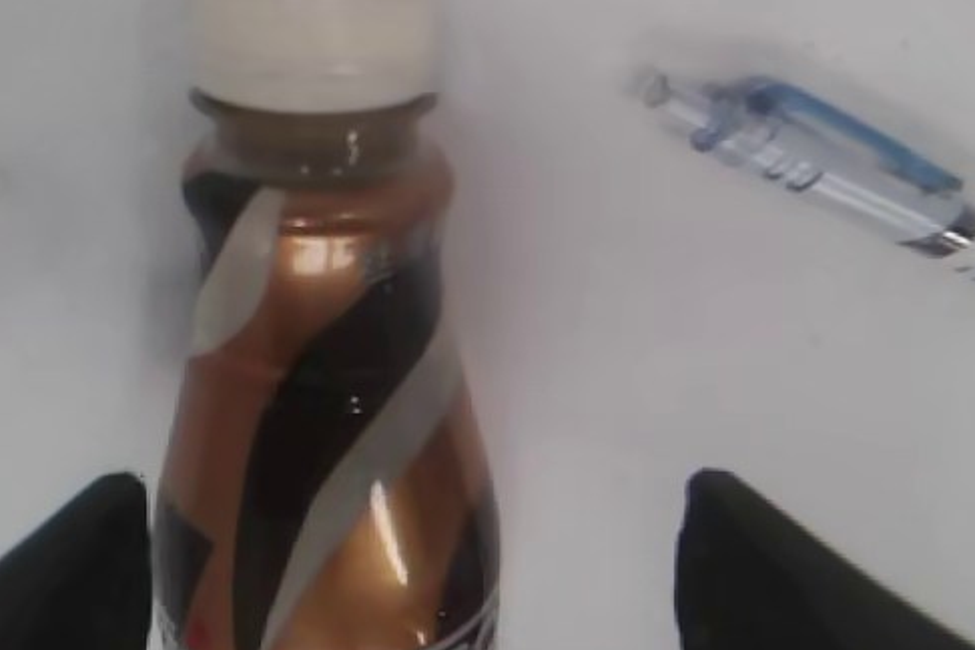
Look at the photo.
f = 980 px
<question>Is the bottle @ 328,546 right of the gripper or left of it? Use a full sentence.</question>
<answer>Measured against the claw, the bottle @ 328,546 lies left.</answer>
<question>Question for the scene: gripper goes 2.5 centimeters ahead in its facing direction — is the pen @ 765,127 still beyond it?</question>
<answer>Yes.</answer>
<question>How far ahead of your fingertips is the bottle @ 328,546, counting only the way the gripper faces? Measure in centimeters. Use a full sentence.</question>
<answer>In the gripper's forward direction, the gap from the tips to the bottle @ 328,546 measures 1.2 centimeters.</answer>
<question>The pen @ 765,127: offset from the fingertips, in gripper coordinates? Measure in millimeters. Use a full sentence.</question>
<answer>The fingertips will meet the pen @ 765,127 after a gripper-frame move of 56 millimeters to the right, 39 millimeters up and 57 millimeters forward.</answer>
